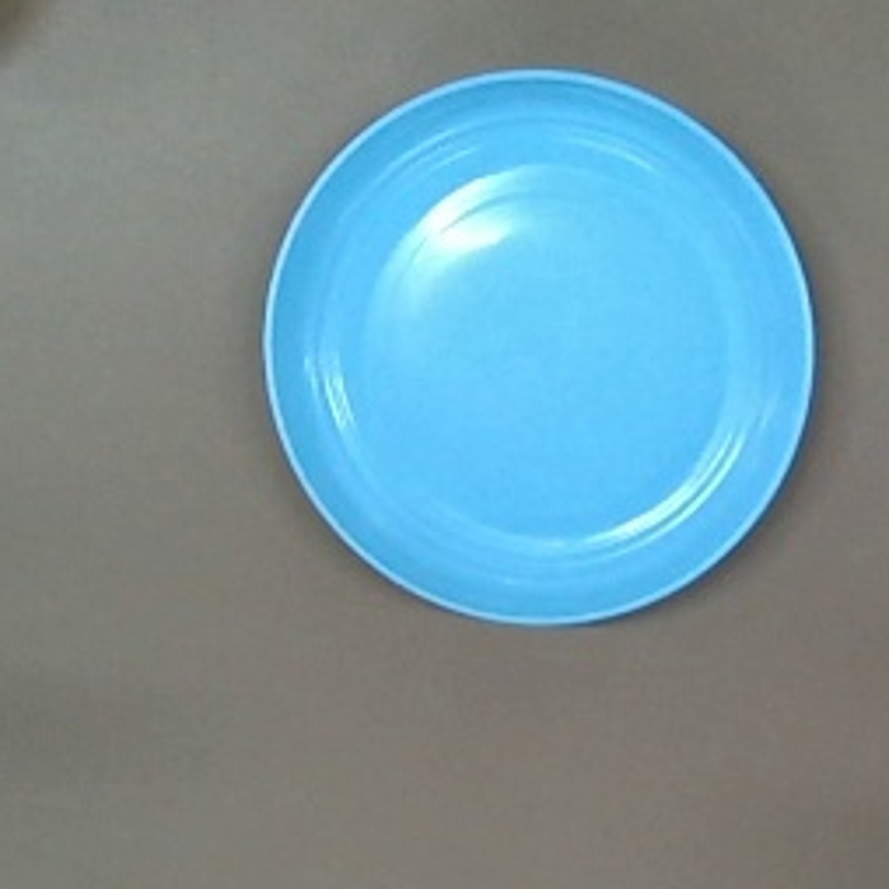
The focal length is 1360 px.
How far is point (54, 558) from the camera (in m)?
0.536
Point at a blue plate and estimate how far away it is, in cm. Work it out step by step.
Position in the image: (544, 320)
Opposite edges: (539, 71), (539, 621)
Size in the image = 621 - 71 = 550 px
Real size ≈ 20.1 cm
Depth = focal length * real size / size in the image = 1360 * 20.1 / 550 = 49.7 cm
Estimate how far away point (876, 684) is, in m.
0.534
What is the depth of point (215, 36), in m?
0.498
